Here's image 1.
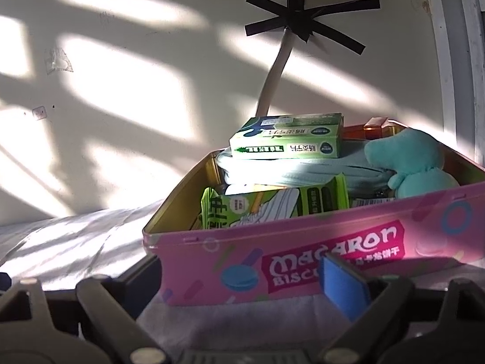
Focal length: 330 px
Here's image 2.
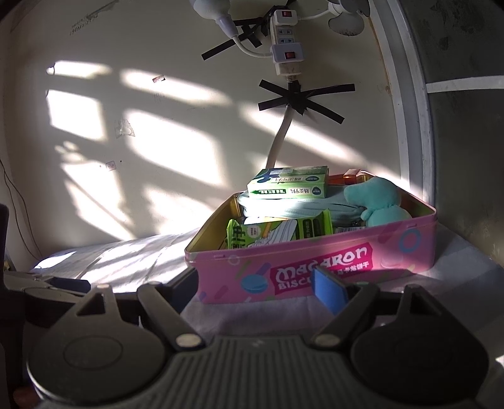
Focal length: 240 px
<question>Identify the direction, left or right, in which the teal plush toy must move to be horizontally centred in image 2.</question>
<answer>left</answer>
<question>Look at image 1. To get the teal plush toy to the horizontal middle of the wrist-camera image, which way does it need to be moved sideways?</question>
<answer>left</answer>
